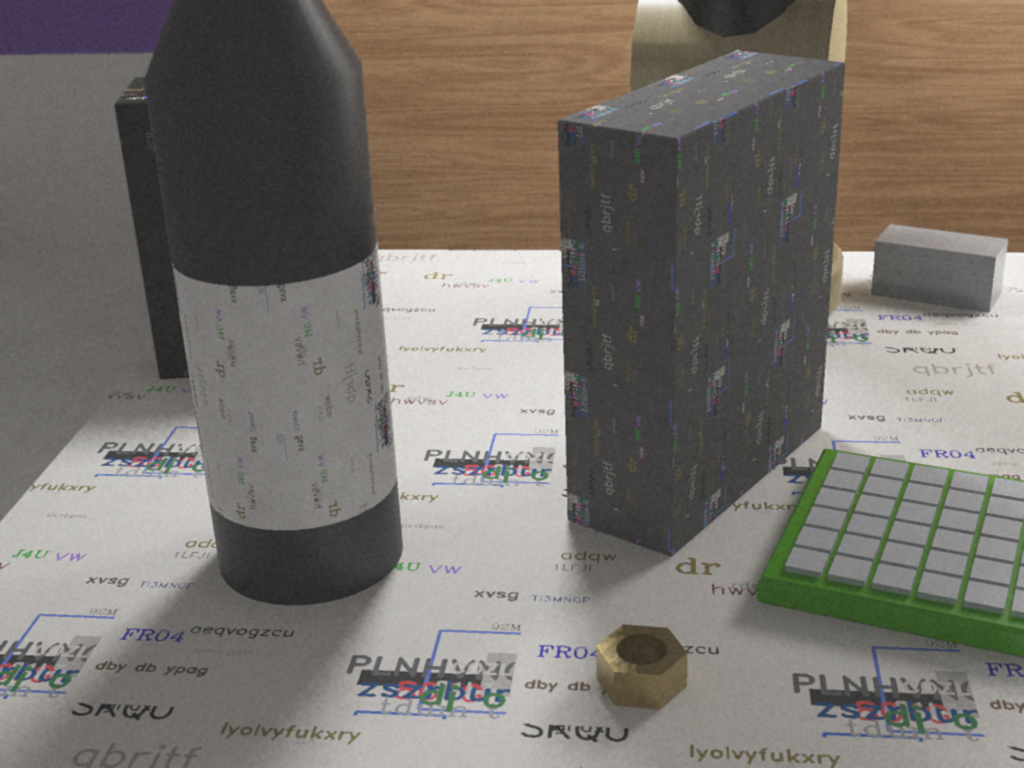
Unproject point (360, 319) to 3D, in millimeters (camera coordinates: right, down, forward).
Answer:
(-64, -27, 582)

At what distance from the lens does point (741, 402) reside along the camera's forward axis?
0.664 m

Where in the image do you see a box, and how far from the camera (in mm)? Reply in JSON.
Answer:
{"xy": [695, 288], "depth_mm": 599}

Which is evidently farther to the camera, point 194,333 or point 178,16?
point 194,333

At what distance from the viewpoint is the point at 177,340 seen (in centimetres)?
83.5

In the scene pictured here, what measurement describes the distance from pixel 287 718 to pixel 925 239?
56.0 cm

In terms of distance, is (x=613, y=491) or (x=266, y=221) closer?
(x=266, y=221)

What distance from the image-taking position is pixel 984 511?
64.4 cm

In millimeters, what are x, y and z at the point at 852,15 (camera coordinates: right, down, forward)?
(306, -331, 1229)

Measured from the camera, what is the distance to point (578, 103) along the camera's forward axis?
1.293m

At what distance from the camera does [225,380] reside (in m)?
0.576

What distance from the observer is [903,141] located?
127.3 cm

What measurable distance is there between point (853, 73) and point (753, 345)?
67.7cm

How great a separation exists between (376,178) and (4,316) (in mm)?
1896

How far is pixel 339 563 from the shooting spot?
0.616 m

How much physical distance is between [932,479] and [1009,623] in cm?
11.5

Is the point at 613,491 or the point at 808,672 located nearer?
the point at 808,672

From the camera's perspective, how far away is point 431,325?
907 millimetres
